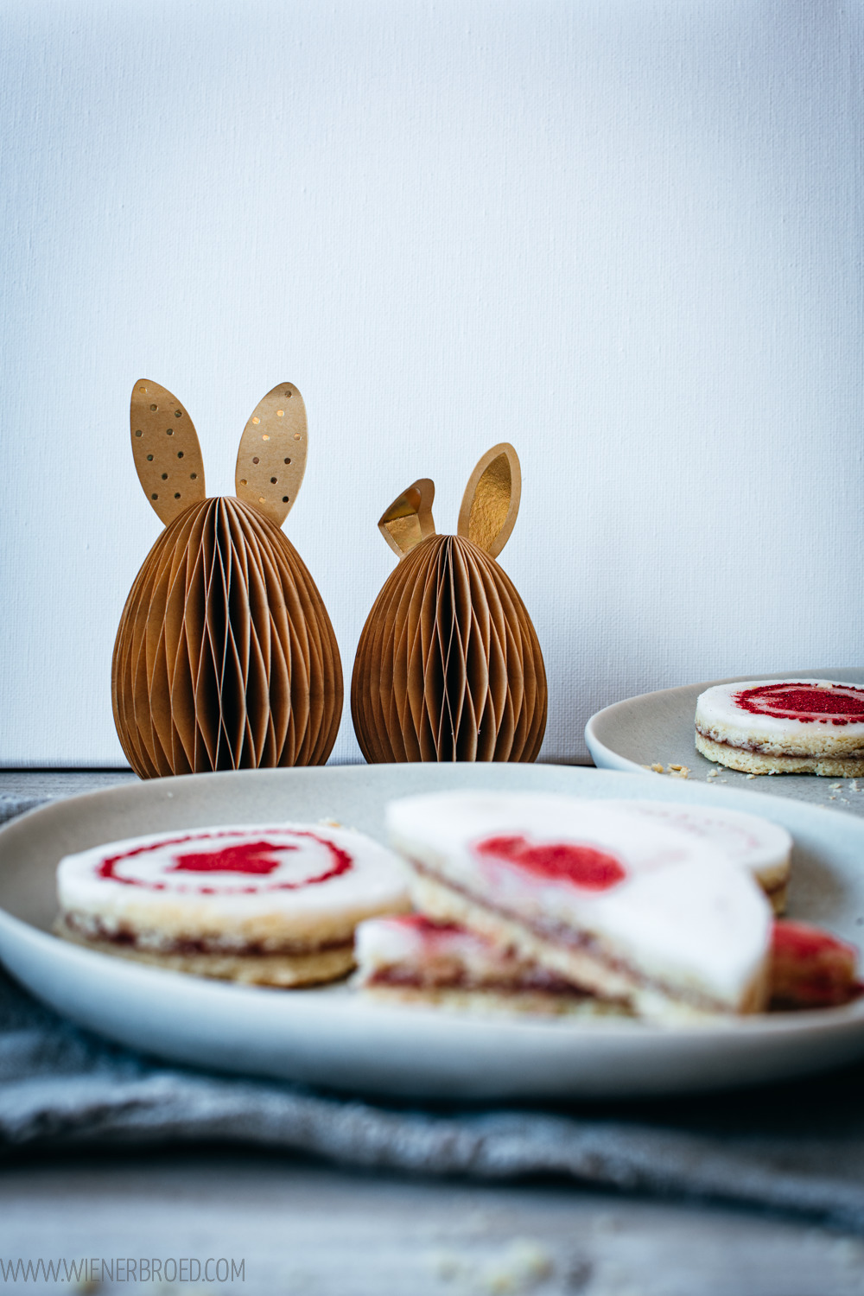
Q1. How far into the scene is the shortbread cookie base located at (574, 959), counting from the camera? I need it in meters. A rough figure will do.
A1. Approx. 0.22 m

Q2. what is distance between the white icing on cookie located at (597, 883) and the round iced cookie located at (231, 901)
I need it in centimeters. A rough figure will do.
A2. Approx. 7 cm

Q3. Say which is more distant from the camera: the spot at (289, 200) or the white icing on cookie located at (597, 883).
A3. The spot at (289, 200)

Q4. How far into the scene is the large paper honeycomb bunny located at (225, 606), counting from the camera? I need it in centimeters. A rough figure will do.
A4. Approx. 40 cm

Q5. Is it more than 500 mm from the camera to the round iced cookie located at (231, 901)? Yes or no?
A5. No

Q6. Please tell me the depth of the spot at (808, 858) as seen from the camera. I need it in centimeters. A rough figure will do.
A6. Approx. 31 cm

